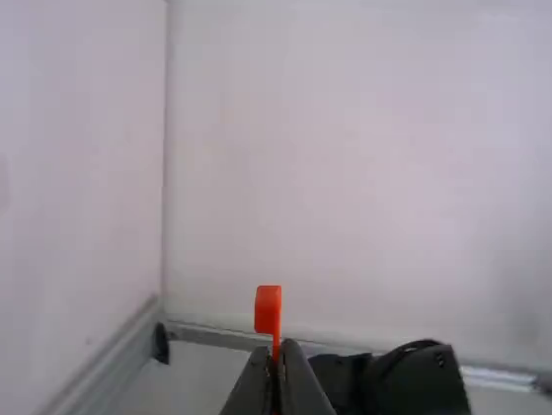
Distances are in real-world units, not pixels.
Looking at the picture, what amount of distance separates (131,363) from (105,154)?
0.426 meters

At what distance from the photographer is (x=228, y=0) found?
2.758 ft

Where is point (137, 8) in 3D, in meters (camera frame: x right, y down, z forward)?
(-0.261, -0.375, 0.735)

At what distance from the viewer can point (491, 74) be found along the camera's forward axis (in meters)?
0.814

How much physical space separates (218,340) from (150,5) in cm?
76.9

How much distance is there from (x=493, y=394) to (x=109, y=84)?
107.3 cm

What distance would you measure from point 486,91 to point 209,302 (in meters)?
0.800

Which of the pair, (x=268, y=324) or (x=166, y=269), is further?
(x=166, y=269)

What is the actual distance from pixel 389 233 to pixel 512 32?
0.482 m

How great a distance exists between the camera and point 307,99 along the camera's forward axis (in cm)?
86.6

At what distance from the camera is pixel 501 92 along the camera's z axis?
81.7 cm

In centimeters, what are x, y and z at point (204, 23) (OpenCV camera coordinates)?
(-15.7, -40.7, 86.3)

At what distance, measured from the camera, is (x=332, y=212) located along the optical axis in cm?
90.1

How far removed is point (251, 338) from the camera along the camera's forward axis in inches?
36.94

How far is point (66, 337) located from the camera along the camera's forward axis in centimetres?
60.0

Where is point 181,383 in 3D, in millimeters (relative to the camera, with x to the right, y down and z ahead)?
(-262, 487, 1040)

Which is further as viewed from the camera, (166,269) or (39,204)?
(166,269)

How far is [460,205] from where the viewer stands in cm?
86.6

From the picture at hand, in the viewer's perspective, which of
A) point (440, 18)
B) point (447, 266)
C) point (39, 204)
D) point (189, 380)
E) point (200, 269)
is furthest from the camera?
point (189, 380)

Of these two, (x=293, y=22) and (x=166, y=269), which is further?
(x=166, y=269)

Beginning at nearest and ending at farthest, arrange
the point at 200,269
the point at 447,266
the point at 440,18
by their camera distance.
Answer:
the point at 440,18 < the point at 447,266 < the point at 200,269

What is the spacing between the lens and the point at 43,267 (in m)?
0.533

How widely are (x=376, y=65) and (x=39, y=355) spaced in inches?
32.06
